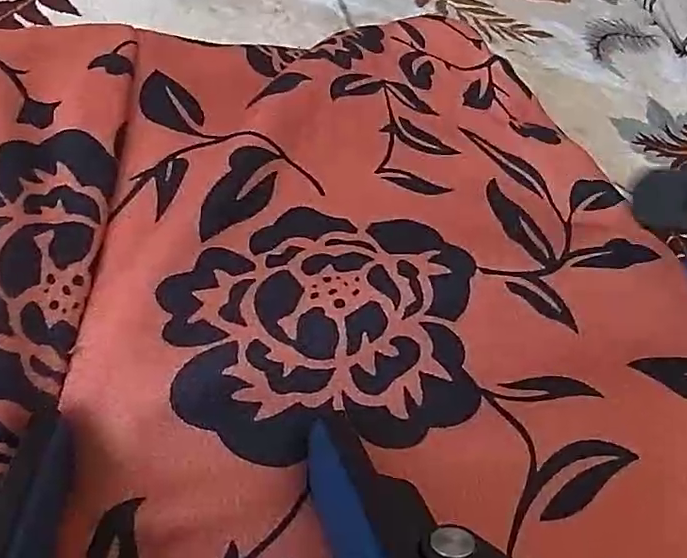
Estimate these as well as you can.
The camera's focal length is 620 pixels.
closer to viewer pixel (x=14, y=188) vs pixel (x=296, y=197)	pixel (x=14, y=188)
pixel (x=681, y=353) vs pixel (x=98, y=519) farther	pixel (x=681, y=353)
the orange floral garment at (x=344, y=282) camera depth	5.7in
pixel (x=207, y=456) camera depth	4.5in
pixel (x=529, y=479) depth value	5.1in
